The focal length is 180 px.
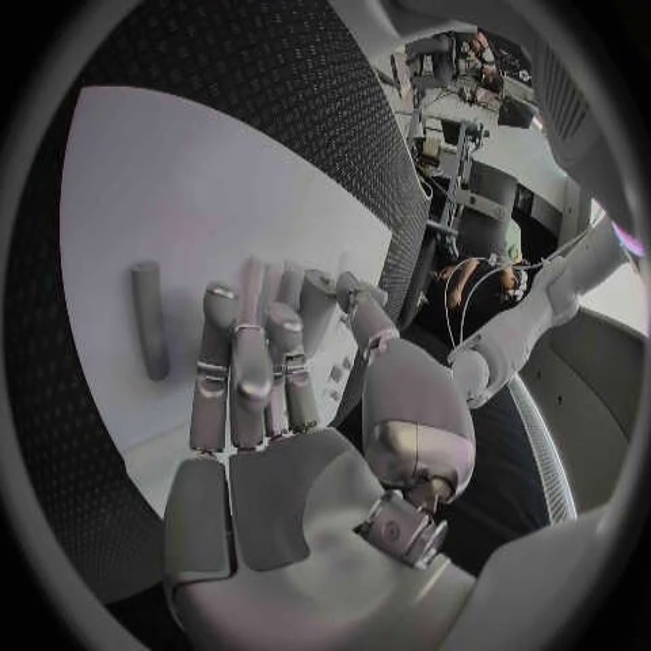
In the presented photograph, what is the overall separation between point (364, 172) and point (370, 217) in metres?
0.053

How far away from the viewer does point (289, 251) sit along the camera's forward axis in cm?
14.1

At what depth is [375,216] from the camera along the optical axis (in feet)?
0.761

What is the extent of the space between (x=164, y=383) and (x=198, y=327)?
4.0 cm

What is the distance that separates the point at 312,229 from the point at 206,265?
3.64 inches

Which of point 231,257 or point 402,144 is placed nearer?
point 231,257

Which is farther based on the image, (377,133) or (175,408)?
(377,133)

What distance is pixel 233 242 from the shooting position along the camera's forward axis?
10.2cm

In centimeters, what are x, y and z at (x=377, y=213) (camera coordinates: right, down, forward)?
(8.5, -13.1, 24.3)

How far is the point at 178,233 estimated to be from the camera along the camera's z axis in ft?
0.244

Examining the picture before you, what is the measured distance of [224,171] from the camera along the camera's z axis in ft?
0.262

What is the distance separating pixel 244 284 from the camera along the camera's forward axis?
12.0 cm

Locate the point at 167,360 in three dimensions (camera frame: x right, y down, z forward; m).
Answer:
(-0.089, 0.017, 0.083)

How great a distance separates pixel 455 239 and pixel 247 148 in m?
1.238

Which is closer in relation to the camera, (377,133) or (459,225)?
(377,133)

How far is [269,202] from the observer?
0.362 ft

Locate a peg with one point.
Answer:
(151,322)

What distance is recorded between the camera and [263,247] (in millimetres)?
122
